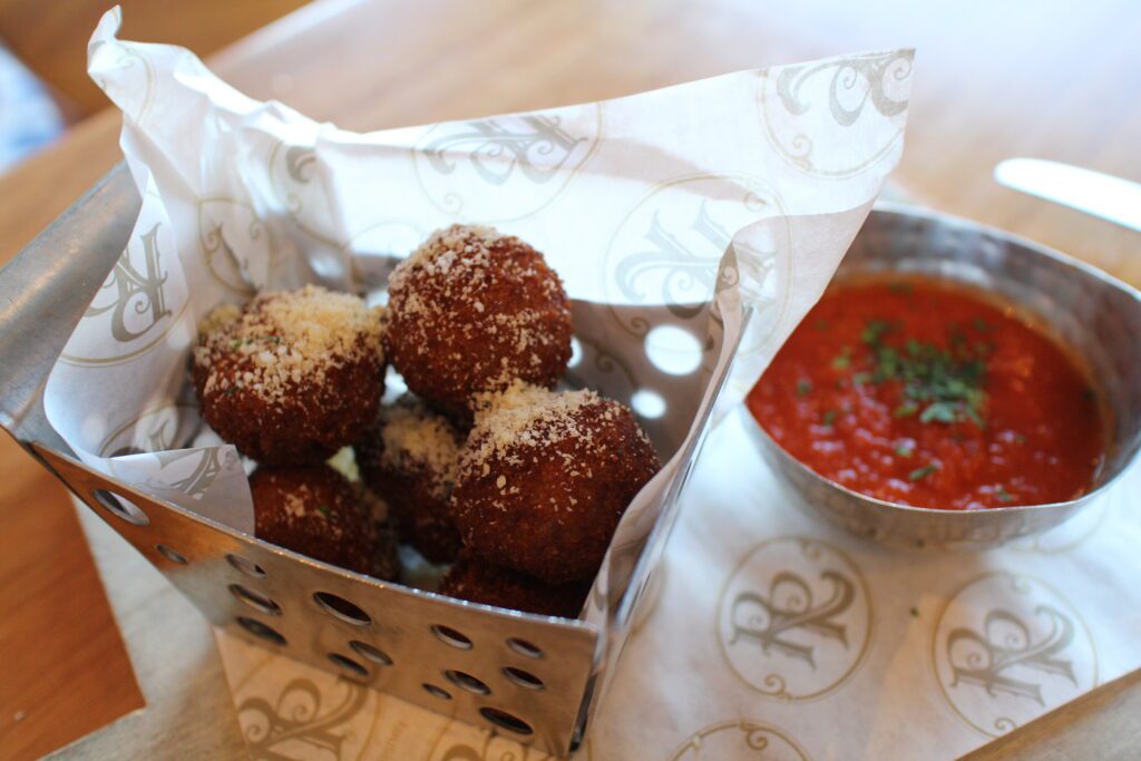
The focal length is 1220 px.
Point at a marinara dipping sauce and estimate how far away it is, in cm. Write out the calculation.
Location: (933, 398)
Edges: (771, 364), (1103, 439)
Apparent size = sqrt((1103 - 771)^2 + (439 - 364)^2) = 340 px
Physical size: about 8.3 cm
Distance = focal length * physical size / apparent size = 1220 * 8.3 / 340 = 29.8 cm
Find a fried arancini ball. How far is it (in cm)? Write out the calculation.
Location: (548, 479)
Edges: (479, 555), (621, 407)
Apparent size = sqrt((621 - 479)^2 + (555 - 407)^2) = 205 px
Physical size: about 3.7 cm
Distance = focal length * physical size / apparent size = 1220 * 3.7 / 205 = 22.0 cm
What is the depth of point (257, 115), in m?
0.259
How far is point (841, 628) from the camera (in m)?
0.252
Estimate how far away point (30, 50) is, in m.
0.411
